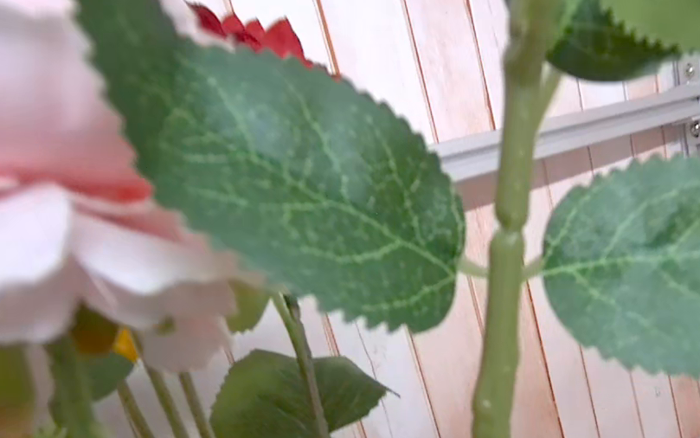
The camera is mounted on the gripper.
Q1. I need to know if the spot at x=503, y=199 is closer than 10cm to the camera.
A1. yes

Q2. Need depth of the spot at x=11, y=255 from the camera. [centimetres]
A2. 6.7cm

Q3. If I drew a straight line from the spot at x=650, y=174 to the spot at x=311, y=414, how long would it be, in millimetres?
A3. 140mm

